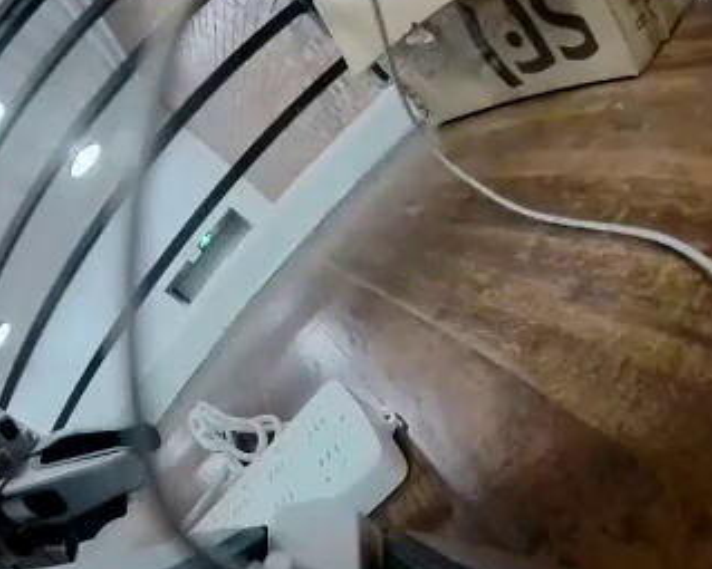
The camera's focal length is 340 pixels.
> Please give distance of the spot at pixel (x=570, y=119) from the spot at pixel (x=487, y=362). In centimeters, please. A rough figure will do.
It's about 28 cm.
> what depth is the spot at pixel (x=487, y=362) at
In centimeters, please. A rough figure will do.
18 cm from the camera.
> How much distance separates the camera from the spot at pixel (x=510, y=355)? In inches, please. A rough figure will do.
Maybe 7 in.
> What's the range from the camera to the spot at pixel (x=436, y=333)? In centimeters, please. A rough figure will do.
Its depth is about 23 cm.
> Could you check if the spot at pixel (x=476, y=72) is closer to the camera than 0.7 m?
yes
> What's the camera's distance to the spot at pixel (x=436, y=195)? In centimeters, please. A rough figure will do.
The spot at pixel (x=436, y=195) sits about 40 cm away.
